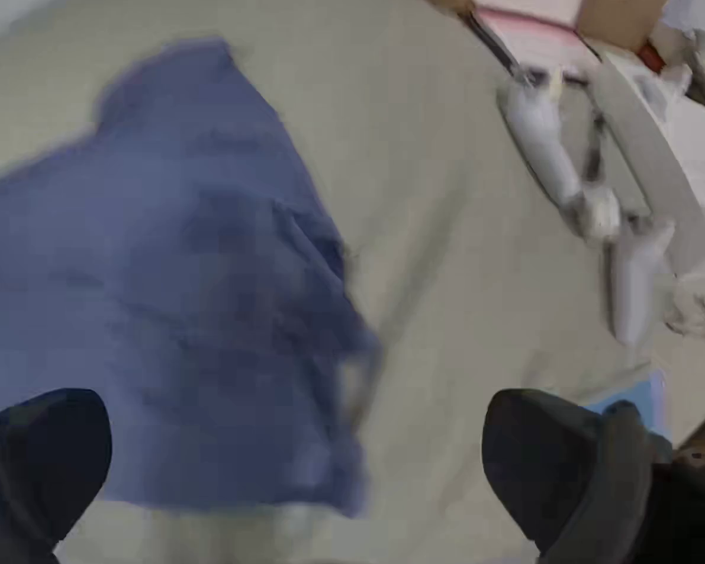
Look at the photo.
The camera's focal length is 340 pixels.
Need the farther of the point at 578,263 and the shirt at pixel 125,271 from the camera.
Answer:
the point at 578,263
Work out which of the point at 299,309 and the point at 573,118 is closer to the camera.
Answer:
the point at 299,309
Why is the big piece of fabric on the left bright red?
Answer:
It's actually blue, not red.
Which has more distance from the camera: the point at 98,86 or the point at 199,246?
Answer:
the point at 98,86
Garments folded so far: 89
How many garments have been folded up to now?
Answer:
So far, 89 garments have been folded.
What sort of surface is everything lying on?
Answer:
Things are lying on a pale, beige-grey surface that looks like a creased sheet or cloth.
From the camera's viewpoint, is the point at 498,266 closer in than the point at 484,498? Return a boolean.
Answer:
false
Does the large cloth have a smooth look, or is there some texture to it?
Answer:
It looks wrinkled, with creases and folds, especially along its right side.
